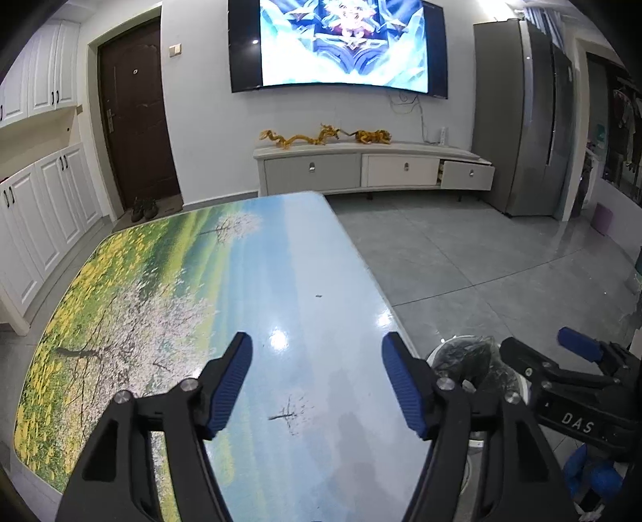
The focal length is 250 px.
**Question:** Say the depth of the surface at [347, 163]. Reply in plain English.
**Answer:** The surface at [347, 163] sits about 137 centimeters away.

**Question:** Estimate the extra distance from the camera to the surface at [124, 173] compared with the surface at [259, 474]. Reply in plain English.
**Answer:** Close to 162 centimeters.

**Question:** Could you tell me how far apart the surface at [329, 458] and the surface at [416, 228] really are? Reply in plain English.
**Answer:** Around 138 centimeters, point to point.

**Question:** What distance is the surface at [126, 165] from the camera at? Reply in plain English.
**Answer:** 171 centimeters, roughly.

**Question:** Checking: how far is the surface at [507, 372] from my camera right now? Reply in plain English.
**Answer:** Around 35 centimeters.

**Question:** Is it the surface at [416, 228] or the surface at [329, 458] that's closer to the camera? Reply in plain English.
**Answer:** The nearer one is the surface at [329, 458].

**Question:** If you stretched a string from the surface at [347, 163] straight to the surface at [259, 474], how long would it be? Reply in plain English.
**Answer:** I'd say 148 centimeters.

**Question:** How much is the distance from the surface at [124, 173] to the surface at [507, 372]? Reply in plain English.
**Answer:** My estimate is 293 centimeters.

